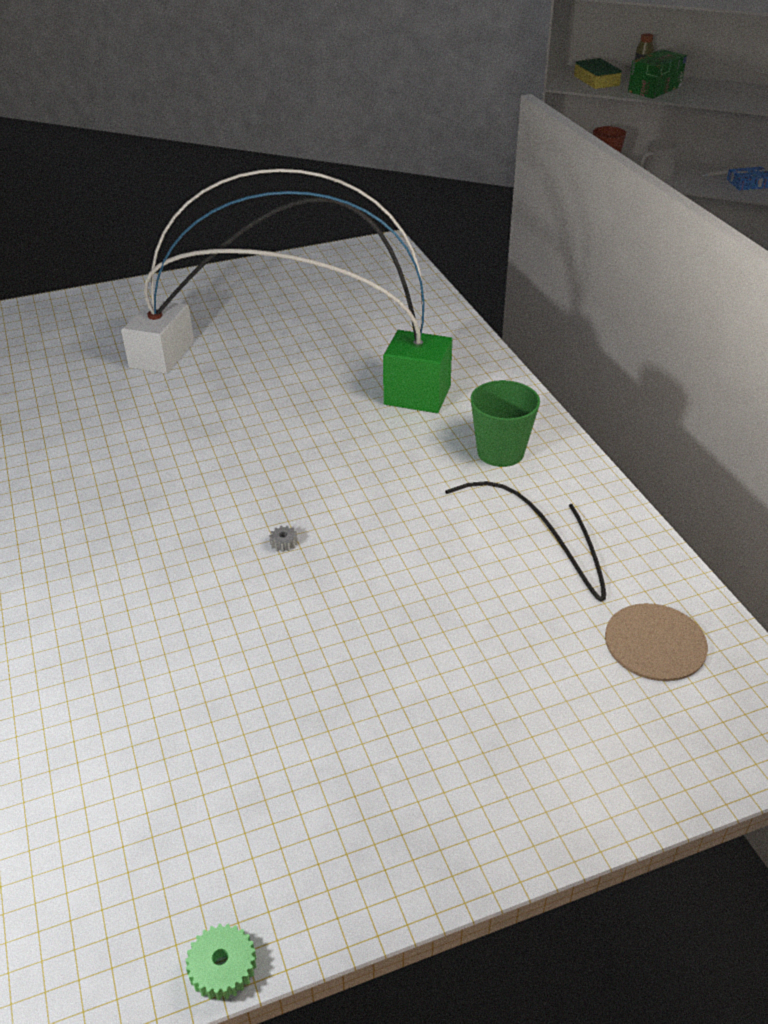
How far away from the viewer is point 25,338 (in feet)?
4.84

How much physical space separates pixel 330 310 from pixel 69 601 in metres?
0.68

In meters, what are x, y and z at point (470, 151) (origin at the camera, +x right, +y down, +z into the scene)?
(0.311, -1.296, 3.517)

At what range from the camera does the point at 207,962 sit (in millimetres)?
748

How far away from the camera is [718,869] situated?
1538 millimetres

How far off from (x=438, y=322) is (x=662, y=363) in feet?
1.13

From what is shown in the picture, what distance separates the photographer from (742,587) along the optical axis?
1.42 metres

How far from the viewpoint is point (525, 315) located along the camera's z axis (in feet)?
6.14

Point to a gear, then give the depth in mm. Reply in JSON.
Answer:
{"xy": [283, 538], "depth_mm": 1113}

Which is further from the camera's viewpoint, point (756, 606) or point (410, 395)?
point (756, 606)

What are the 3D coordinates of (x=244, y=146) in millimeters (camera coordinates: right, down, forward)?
(-547, -1432, 3834)

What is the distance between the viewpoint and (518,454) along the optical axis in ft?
4.00

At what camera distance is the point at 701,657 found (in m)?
0.98

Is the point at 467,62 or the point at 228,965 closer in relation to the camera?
the point at 228,965

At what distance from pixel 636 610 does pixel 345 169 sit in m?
3.02

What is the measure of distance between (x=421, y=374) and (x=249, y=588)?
0.39 meters

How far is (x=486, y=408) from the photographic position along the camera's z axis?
1.24 m

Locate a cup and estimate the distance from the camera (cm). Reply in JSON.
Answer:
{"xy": [503, 433], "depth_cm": 118.2}

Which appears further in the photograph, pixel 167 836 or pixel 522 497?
pixel 522 497
